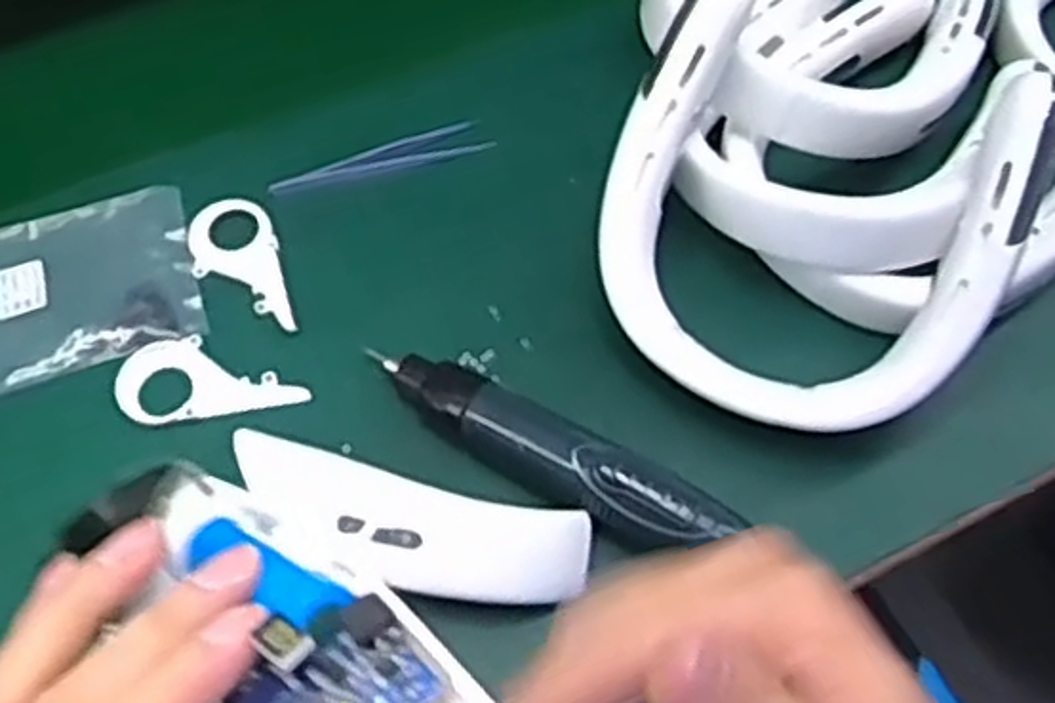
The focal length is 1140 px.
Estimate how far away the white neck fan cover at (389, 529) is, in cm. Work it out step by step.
Edges: (242, 481), (589, 569)
Real size ≈ 16.5 cm
Size in pixels = √((589 − 242)² + (569 − 481)²) = 358 px
Depth = focal length × real size / size in pixels = 1140 × 16.5 / 358 = 52.5 cm
